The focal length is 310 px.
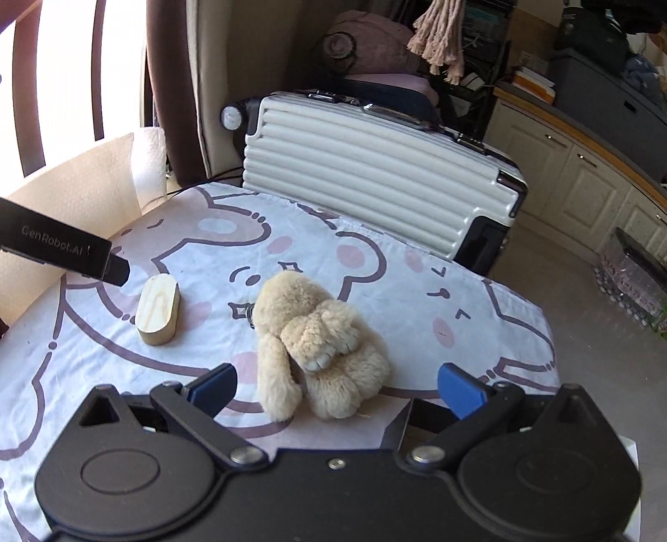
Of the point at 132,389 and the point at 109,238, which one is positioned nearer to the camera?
the point at 132,389

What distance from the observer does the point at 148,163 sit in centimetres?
45.1

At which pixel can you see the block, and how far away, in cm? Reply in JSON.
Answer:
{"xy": [158, 311], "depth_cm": 29.8}

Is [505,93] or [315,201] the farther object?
[505,93]

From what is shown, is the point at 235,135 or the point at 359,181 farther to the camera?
the point at 235,135

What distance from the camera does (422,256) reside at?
0.485 metres

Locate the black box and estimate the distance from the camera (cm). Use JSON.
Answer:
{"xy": [402, 423], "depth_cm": 22.4}

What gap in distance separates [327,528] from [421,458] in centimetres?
2.4

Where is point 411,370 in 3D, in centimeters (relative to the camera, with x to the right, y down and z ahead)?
(8.0, 9.0, 33.4)

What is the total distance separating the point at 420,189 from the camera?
456 mm

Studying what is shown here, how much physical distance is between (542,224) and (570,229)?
14.8 centimetres

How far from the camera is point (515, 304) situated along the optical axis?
45.6 centimetres

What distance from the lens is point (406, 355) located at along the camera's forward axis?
34.8 cm

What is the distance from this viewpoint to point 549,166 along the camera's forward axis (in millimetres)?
985

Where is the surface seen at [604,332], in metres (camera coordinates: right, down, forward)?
(0.916, 0.146, 0.780)

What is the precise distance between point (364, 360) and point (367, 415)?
0.195 feet

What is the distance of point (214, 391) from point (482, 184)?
1.472 feet

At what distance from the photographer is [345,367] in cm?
26.8

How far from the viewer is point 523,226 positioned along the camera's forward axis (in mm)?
1183

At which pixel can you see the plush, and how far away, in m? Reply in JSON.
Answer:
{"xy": [318, 347], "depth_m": 0.255}
